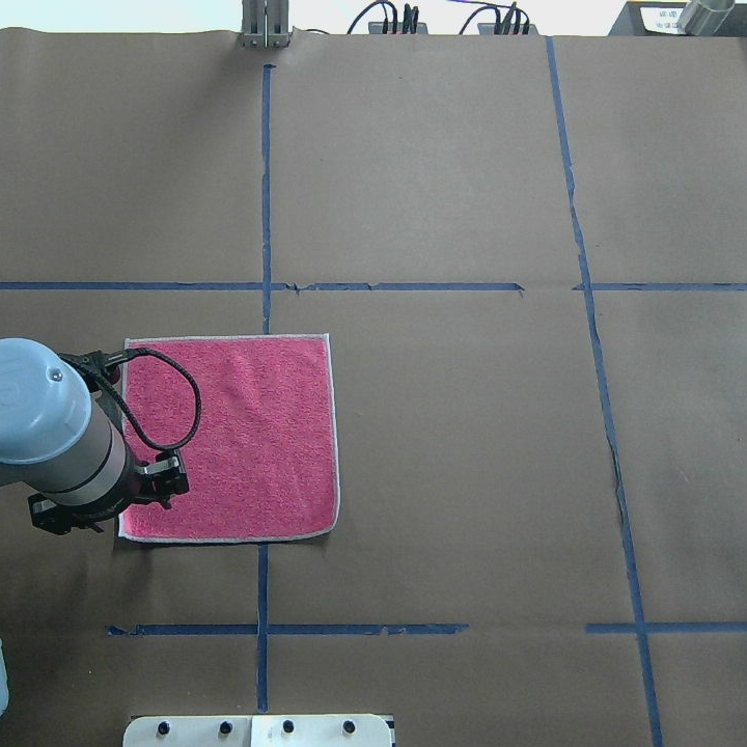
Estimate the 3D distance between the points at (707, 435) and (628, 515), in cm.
14.2
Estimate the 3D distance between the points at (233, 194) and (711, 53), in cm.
71.4
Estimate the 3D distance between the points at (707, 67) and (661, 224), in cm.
28.1
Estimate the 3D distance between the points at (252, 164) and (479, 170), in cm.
30.3
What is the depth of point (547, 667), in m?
0.74
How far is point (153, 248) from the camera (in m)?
0.92
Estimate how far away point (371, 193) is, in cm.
94.3
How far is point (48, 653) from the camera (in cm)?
74.4
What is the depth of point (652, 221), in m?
0.94
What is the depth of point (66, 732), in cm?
72.1
